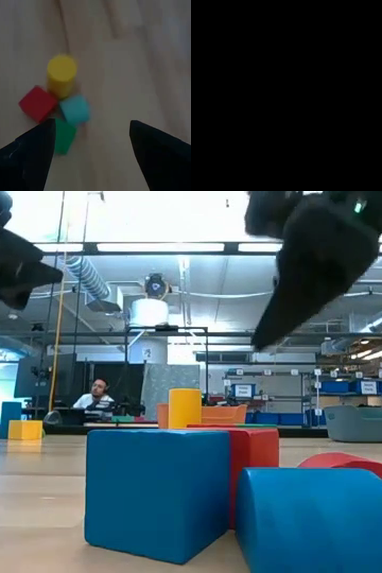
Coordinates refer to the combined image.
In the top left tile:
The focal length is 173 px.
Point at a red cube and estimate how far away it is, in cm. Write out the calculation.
Position in the image: (37, 103)
Endpoints: (27, 93), (48, 114)
Span in pixels = √((48 − 27)² + (114 − 93)²) = 30 px
True span ≈ 3.2 cm
Depth = focal length × true span / span in pixels = 173 × 3.2 / 30 = 18.5 cm
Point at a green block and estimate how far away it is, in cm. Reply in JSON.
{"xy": [65, 136], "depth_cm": 18.4}
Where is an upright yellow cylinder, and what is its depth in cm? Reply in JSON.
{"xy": [61, 75], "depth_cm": 16.6}
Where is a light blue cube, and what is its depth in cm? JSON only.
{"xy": [75, 109], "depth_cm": 20.1}
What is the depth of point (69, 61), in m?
0.172
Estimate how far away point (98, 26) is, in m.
0.268
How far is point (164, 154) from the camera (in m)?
0.071
